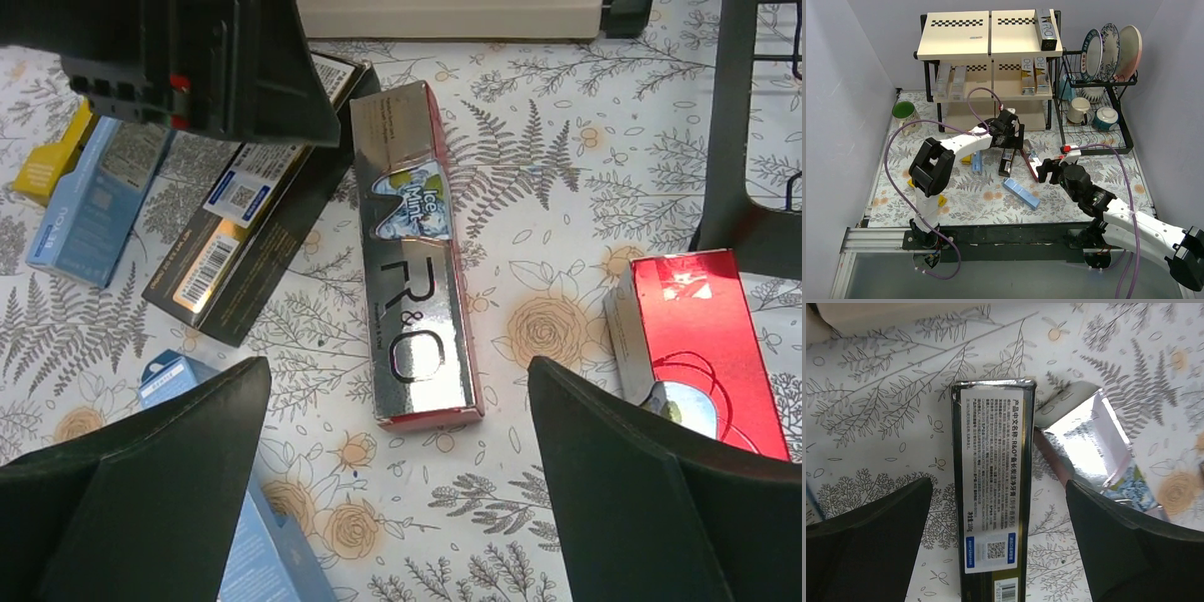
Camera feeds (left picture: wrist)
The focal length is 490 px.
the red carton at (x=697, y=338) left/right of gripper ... Right
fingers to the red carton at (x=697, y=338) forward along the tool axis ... 3.4 cm
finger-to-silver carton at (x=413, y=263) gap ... 10.2 cm
